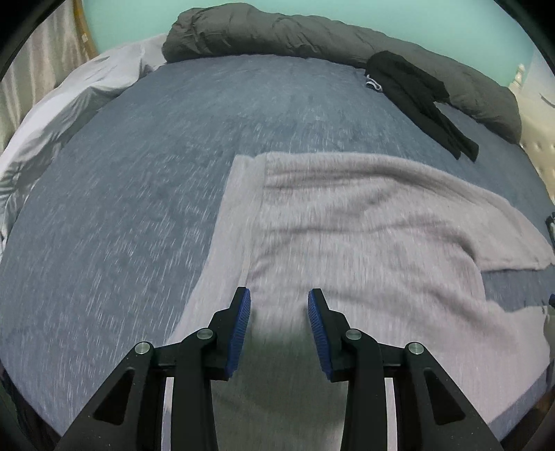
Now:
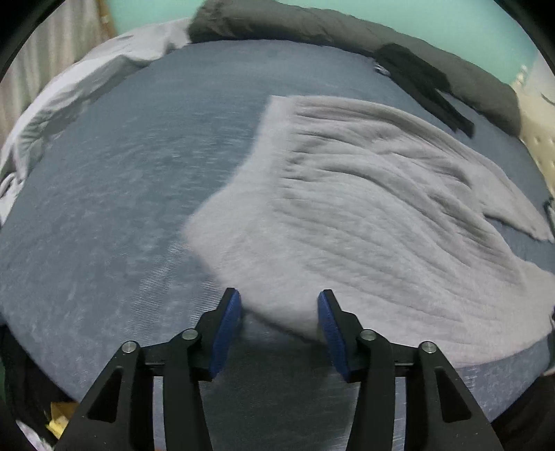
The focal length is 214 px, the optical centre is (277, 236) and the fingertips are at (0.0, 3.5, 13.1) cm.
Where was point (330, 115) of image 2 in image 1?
[308, 182]
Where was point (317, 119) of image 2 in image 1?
[294, 190]
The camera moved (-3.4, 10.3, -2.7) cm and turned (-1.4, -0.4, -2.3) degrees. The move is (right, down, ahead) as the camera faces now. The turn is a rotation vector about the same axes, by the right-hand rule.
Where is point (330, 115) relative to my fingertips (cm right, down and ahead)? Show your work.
In image 1: (308, 182)
Lens distortion: too large to triangulate
Depth by eye ≈ 25.8 cm
Right of the camera ≈ 7.3 cm
Down from the camera ≈ -16.9 cm
From the fingertips = (right, down, depth) - fingertips = (7.3, -16.9, 25.8) - (0.0, 3.5, 13.1) = (7.3, -20.4, 12.7) cm
Would the fingertips close on that exact spot? no
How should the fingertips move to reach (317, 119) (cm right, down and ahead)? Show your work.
In image 1: (294, 190)
Lens distortion: too large to triangulate
Depth by eye ≈ 25.5 cm
Right of the camera ≈ 5.4 cm
Down from the camera ≈ -15.8 cm
From the fingertips = (right, down, depth) - fingertips = (5.4, -15.8, 25.5) - (0.0, 3.5, 13.1) = (5.4, -19.3, 12.4) cm
Would the fingertips close on that exact spot? no
